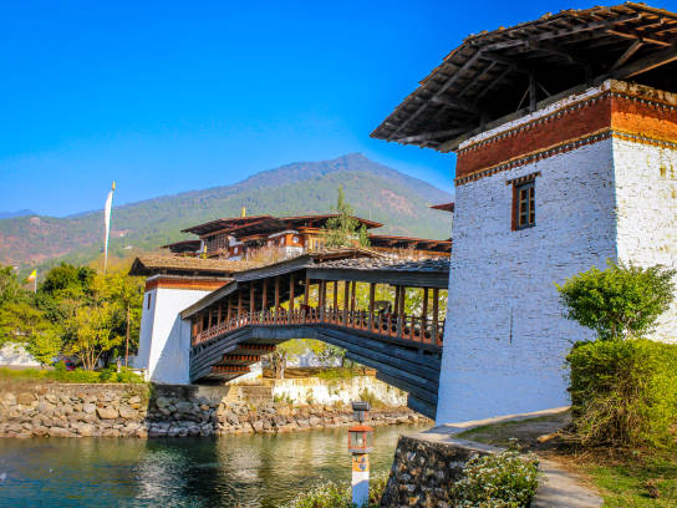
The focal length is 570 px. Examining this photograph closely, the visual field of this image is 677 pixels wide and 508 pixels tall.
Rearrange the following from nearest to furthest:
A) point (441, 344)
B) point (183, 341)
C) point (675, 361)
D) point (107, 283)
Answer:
point (675, 361) < point (441, 344) < point (183, 341) < point (107, 283)

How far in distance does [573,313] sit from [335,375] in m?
23.6

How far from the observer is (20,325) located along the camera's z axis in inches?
1225

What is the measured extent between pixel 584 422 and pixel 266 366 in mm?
26657

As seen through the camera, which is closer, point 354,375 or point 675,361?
point 675,361

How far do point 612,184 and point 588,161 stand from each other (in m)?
0.73

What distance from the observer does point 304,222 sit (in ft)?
144

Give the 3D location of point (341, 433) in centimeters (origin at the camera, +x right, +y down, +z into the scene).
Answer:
(15, 862, 2716)

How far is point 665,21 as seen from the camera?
901 cm

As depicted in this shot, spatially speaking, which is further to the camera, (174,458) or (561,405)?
(174,458)

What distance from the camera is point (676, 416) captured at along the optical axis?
7.07m

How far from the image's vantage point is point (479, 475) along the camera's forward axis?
6032mm

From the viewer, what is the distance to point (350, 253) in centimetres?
1981

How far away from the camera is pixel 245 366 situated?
1041 inches

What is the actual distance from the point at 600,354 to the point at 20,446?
21.8 metres

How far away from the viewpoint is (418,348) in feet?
45.9

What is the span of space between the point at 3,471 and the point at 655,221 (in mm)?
19012

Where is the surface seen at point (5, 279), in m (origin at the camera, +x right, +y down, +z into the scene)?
(-23.73, 1.82, 40.51)

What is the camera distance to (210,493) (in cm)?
1648

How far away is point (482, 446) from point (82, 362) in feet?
99.4

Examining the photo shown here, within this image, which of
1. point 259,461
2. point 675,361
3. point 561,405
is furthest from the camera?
point 259,461

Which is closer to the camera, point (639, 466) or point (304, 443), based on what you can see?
point (639, 466)

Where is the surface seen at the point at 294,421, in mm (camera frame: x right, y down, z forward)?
(-2166, 8210, 27806)
